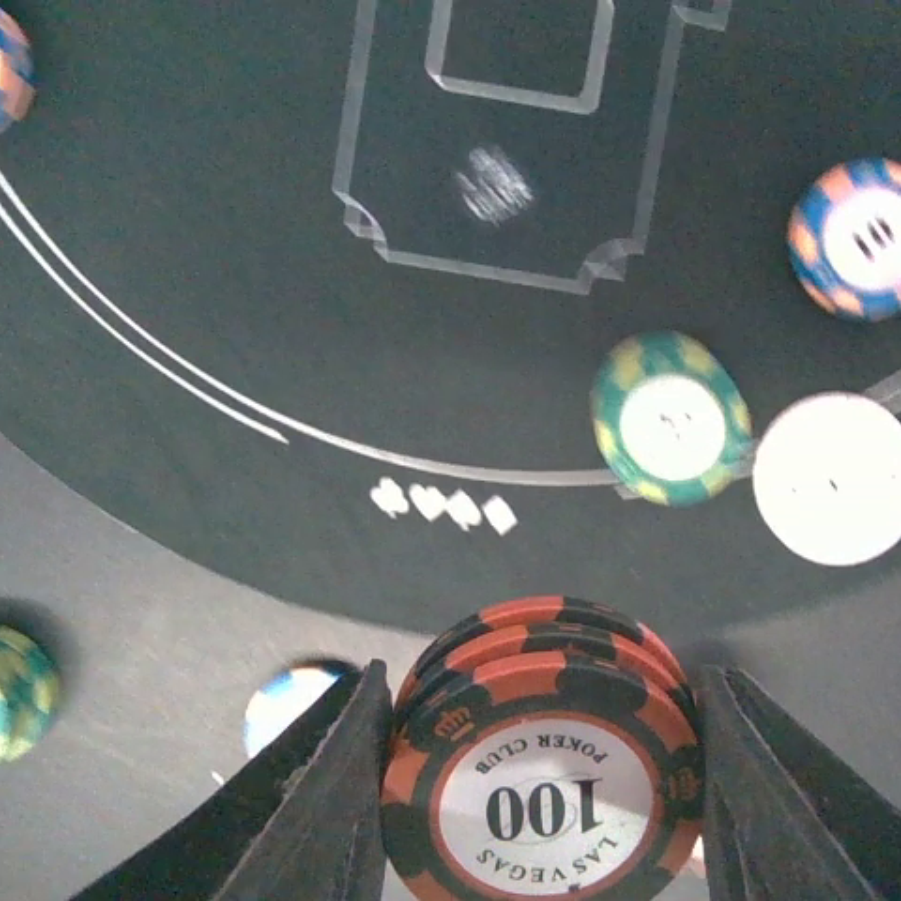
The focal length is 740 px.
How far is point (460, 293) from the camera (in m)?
0.210
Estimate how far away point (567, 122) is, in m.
0.206
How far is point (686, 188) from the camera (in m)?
0.207
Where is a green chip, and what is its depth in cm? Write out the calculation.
Position in the image: (669, 412)
Endpoints: (619, 346), (717, 493)
Apparent span = sqrt((717 - 619)^2 + (493 - 346)^2) = 177 px
Actual span ≈ 4.9 cm
Distance from the camera = focal length * actual span / apparent span = 740 * 4.9 / 177 = 20.5 cm
